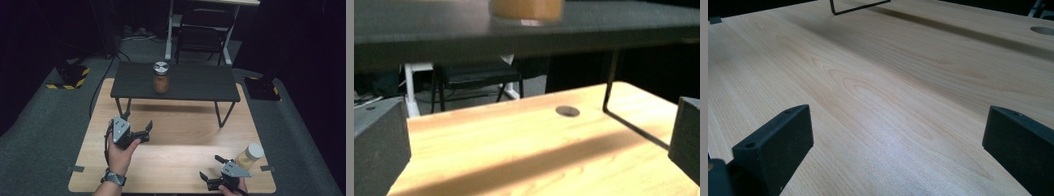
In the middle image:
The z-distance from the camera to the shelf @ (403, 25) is 0.161 m.
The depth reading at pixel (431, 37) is 0.142 m.
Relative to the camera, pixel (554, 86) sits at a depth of 1.851 m.
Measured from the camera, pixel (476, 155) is 0.334 m away.
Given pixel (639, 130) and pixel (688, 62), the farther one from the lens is pixel (688, 62).
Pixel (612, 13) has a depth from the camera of 0.295 m.
